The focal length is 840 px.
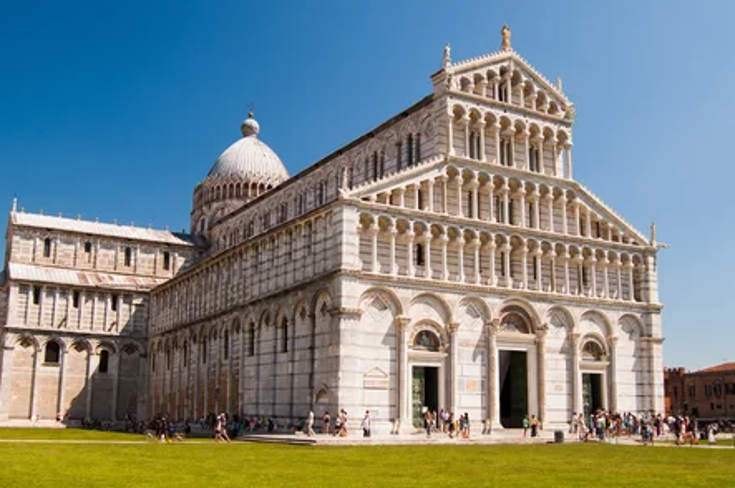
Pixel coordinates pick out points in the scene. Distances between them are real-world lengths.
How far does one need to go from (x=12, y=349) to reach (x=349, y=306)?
3677 cm

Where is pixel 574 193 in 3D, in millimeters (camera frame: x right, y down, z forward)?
(11828, -2886, 48232)

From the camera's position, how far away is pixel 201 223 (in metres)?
78.9

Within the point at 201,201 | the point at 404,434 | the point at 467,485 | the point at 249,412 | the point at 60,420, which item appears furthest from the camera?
the point at 201,201

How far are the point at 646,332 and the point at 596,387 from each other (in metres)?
4.86

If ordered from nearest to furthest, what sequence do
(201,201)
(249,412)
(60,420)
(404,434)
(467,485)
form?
1. (467,485)
2. (404,434)
3. (249,412)
4. (60,420)
5. (201,201)

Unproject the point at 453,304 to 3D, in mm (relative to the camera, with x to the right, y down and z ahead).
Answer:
(4342, 3049, 42509)

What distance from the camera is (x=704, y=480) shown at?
19.7 meters

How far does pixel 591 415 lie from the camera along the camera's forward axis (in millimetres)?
46580

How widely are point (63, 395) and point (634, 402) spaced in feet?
140

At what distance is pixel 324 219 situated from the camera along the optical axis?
41483 mm

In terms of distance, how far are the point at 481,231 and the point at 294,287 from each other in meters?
10.2

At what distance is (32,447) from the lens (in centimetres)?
2935

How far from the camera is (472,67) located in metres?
45.5

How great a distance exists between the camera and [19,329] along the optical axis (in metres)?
64.5

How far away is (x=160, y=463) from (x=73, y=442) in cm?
1243

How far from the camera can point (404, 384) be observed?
1575 inches

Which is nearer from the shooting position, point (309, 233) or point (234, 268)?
point (309, 233)

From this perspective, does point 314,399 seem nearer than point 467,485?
No

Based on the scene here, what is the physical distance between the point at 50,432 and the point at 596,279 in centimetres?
3212

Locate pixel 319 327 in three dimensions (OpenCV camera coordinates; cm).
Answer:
(-234, 408, 4104)

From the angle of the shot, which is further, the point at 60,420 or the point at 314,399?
the point at 60,420

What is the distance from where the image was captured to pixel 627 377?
48290 millimetres
